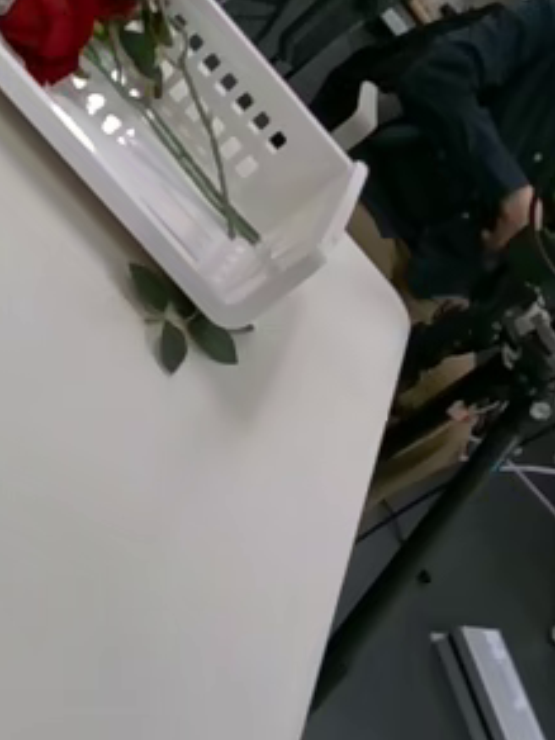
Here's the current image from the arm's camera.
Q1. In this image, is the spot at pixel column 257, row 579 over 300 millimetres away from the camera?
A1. yes

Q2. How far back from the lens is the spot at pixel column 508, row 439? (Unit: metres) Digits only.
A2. 1.287

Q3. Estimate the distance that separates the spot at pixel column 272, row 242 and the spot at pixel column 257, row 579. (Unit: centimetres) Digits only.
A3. 36.8

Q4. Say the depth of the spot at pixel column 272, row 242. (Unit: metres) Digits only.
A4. 0.941

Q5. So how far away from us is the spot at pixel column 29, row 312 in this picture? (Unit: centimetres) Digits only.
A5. 64.6

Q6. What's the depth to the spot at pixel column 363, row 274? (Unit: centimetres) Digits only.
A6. 115.7

